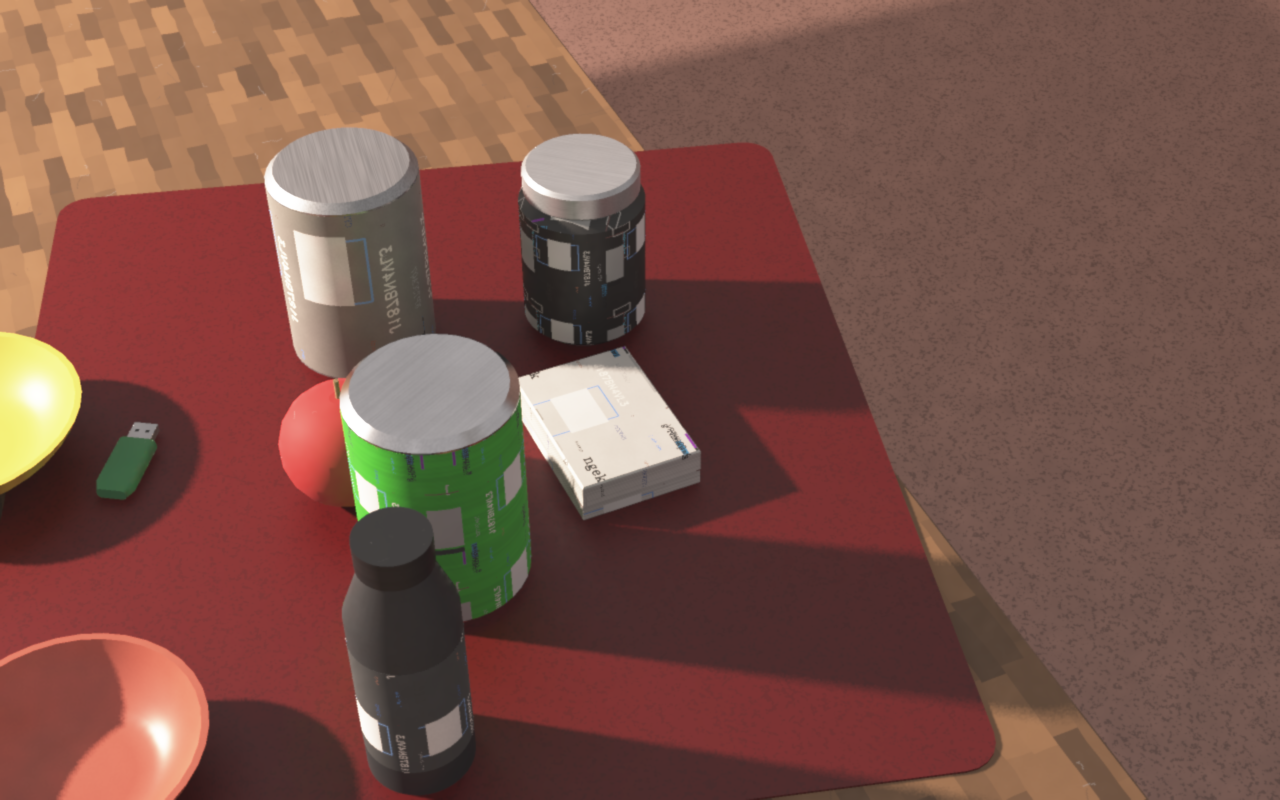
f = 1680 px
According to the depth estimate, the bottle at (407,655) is 24.1 in from the camera.
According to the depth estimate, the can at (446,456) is 26.2 in from the camera.
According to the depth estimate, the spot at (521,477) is 28.0 in from the camera.
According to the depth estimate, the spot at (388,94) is 42.2 in from the camera.
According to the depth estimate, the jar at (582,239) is 32.6 in from the camera.
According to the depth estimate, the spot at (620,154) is 33.2 in from the camera.
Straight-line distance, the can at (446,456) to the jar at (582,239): 7.8 in.
